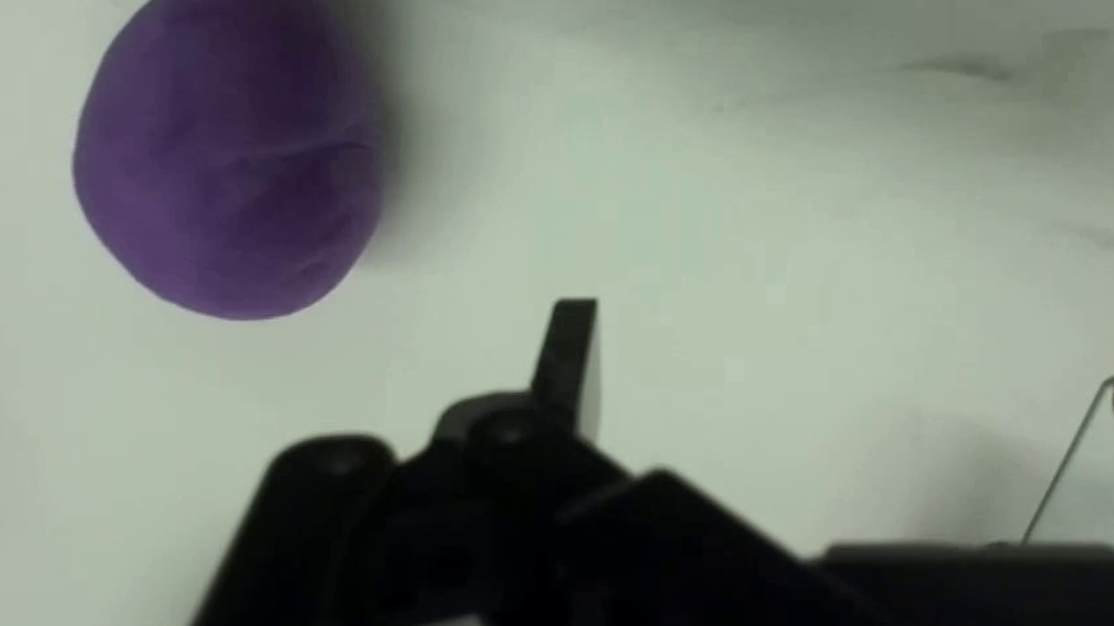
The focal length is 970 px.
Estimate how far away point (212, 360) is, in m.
0.300
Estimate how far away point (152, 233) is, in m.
0.211
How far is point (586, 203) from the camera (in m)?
0.256
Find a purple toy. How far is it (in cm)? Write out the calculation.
Location: (231, 142)
Opposite edges: (141, 9), (324, 296)
Size in the image = √((324 - 141)² + (296 - 9)²) = 340 px
Actual size ≈ 7.7 cm
Depth = focal length × actual size / size in the image = 970 × 7.7 / 340 = 22.0 cm
